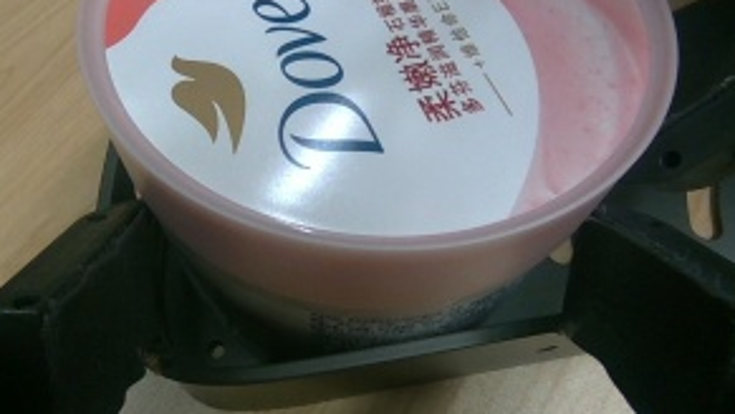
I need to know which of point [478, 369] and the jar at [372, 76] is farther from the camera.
Point [478, 369] is the farther one.
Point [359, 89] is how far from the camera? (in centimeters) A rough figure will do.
I'd estimate 7 centimeters.
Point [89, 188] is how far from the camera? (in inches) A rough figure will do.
Looks like 6 inches.
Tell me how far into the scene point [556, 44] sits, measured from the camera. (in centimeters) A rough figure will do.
Looks like 8 centimeters.
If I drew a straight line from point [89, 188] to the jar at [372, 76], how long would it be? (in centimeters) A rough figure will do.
Straight line: 12 centimeters.
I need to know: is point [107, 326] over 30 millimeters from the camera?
Yes
